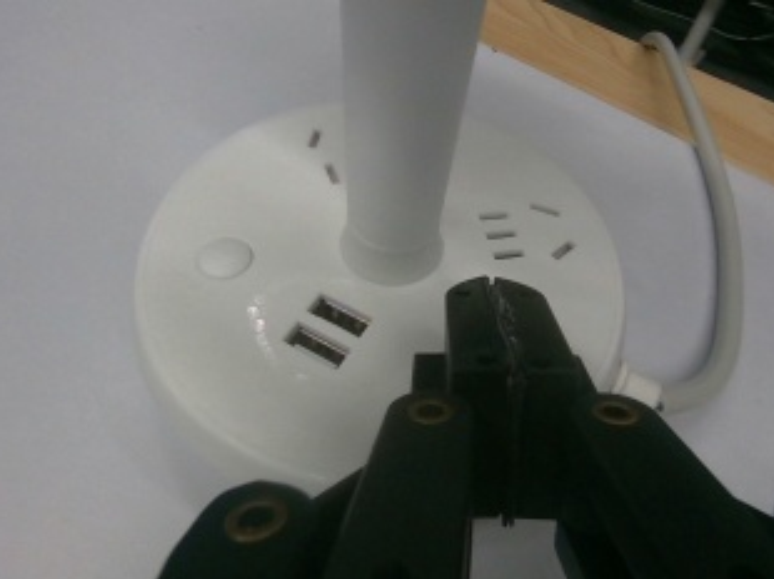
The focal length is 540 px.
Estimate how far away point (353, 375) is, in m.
0.111
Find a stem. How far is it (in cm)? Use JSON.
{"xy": [403, 138], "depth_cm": 9.5}
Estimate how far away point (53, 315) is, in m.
0.142
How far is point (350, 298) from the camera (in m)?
0.121
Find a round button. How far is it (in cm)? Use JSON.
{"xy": [223, 263], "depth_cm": 12.3}
